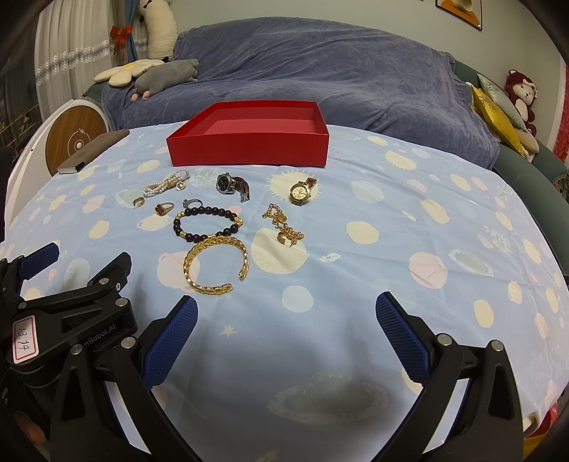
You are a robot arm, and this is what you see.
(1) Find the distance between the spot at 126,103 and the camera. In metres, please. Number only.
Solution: 0.86
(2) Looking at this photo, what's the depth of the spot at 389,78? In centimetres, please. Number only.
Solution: 93
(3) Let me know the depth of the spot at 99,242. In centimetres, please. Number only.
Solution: 19
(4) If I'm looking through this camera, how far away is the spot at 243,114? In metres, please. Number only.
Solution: 0.46
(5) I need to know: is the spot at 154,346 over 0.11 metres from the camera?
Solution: No.
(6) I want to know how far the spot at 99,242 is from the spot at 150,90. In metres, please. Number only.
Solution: 1.17
